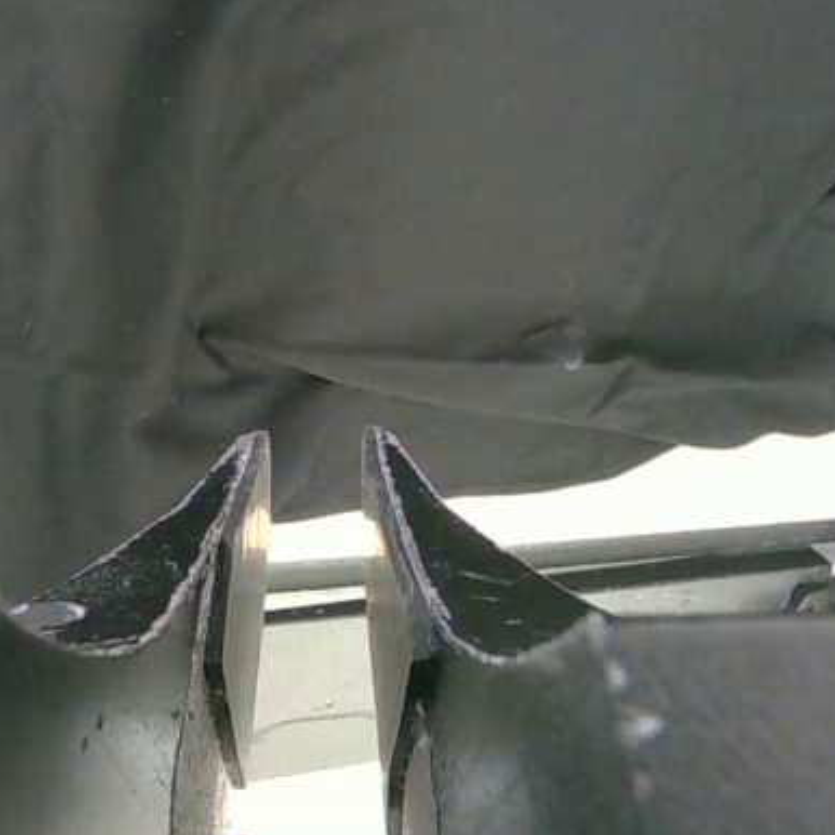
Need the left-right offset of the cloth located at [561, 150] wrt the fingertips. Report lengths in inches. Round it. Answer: Something like 4in right.
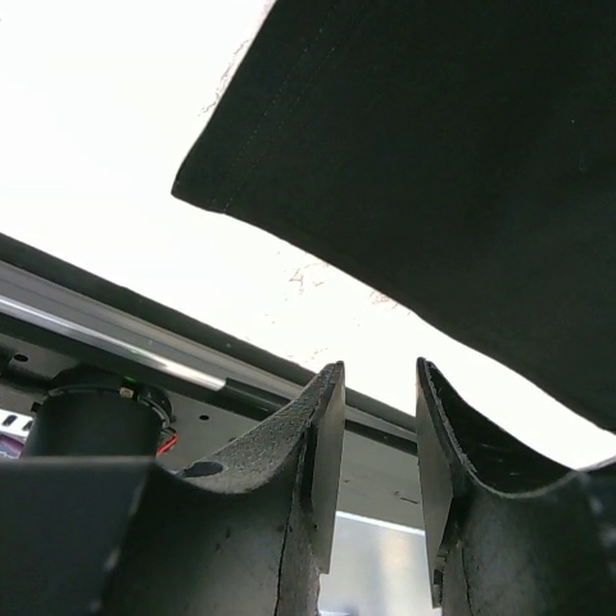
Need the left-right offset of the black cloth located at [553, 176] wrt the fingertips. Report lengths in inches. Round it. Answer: Something like 3in right.
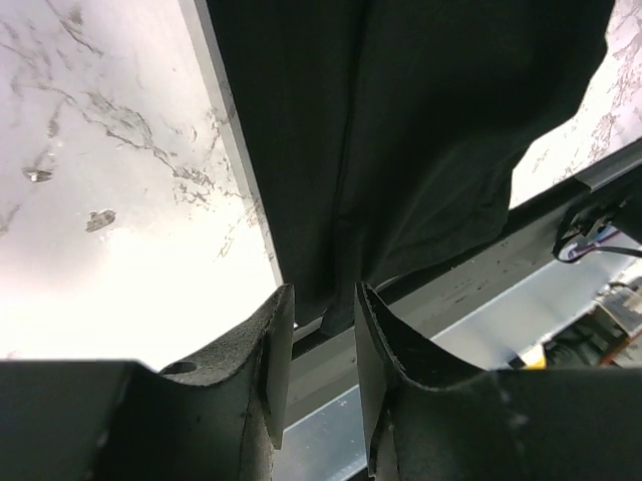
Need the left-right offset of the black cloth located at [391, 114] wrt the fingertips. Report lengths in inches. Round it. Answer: Something like 1in right.
